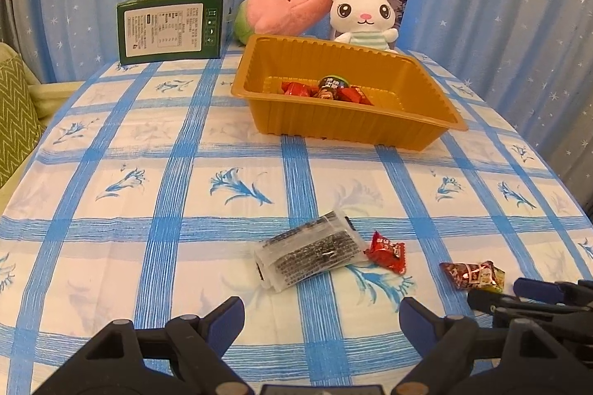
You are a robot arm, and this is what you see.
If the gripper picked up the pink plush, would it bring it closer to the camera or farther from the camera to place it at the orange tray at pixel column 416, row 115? closer
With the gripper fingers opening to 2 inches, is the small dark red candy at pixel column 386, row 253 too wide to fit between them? no
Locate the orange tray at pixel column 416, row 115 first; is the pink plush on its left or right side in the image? left
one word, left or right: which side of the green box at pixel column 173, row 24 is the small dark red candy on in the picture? right
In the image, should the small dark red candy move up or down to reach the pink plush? up
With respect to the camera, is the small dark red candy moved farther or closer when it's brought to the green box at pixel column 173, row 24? farther
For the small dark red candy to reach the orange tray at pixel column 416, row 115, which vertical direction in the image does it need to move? up
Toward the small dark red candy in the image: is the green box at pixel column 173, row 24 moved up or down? down
